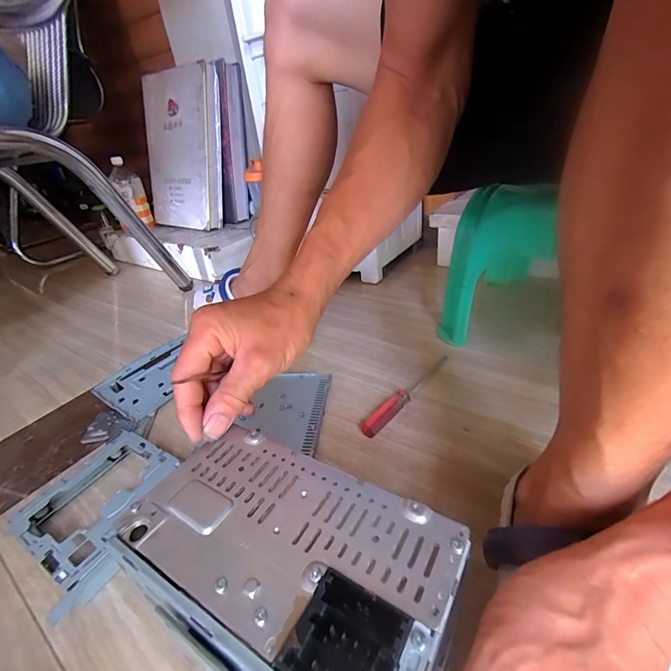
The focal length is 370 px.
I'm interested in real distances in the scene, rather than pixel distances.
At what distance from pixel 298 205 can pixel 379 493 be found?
0.477 m

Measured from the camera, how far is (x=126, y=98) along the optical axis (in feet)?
4.549

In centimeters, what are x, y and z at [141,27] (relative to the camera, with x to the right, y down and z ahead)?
(-63.4, -100.9, 120.3)

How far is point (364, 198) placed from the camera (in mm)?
313

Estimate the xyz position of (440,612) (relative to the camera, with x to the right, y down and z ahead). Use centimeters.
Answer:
(4.5, 11.8, 15.7)

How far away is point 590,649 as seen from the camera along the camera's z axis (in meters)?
0.139

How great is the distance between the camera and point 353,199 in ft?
1.023

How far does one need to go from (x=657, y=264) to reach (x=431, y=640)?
16.6 centimetres

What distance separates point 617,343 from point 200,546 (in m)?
0.224

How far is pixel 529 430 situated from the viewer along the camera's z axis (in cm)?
42.3

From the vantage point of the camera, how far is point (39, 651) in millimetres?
298

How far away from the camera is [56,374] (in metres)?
0.671

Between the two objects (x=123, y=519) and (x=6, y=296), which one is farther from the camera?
(x=6, y=296)

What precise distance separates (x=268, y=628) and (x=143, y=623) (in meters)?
0.229

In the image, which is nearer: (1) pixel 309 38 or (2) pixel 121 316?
(1) pixel 309 38

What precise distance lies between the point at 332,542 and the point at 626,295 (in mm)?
175

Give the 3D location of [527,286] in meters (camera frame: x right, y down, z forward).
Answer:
(0.344, -0.088, 0.657)

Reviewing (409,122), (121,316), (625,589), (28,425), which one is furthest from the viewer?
(121,316)

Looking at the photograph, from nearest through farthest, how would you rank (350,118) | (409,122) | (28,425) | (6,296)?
(409,122) < (28,425) < (350,118) < (6,296)

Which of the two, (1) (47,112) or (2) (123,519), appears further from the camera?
(1) (47,112)

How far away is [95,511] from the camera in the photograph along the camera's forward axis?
409 mm

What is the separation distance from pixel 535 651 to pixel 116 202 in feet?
2.900

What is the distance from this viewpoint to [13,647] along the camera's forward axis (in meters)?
0.302
